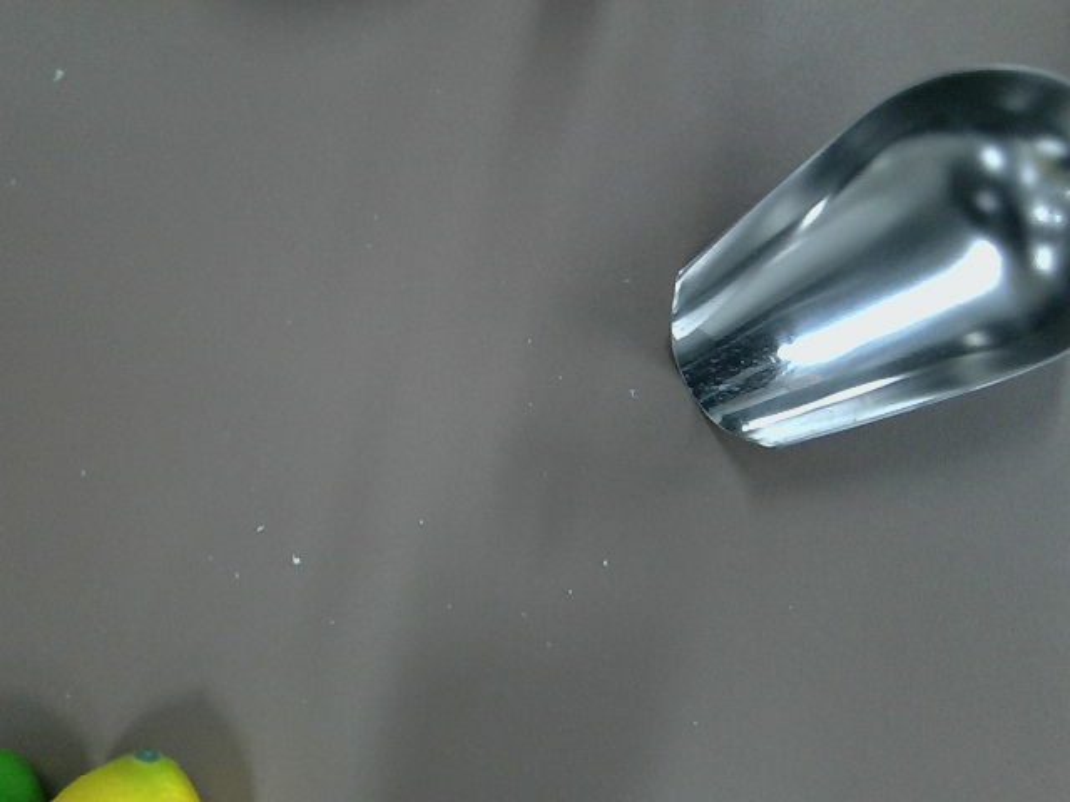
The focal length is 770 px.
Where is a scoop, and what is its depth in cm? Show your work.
Location: (893, 283)
Edges: (844, 132), (928, 403)
Span in pixels = √((928 − 844)² + (403 − 132)²) = 284 px
Real span ≈ 9.2 cm
Depth = focal length × real span ÷ span in pixels = 770 × 9.2 ÷ 284 = 24.9 cm
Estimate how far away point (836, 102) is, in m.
0.287
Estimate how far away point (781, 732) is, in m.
0.259
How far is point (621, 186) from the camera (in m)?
0.296
